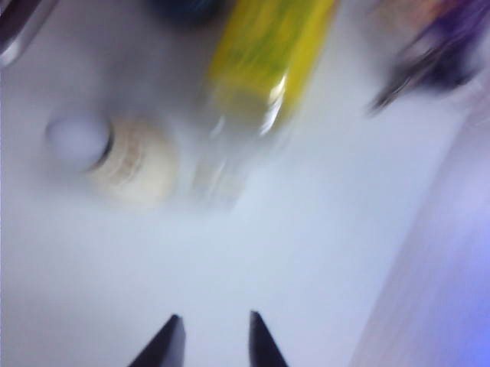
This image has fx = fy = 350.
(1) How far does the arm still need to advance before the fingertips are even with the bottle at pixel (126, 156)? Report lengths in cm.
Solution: 11.2 cm
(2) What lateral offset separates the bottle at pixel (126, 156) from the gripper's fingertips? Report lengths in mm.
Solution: Left: 61 mm
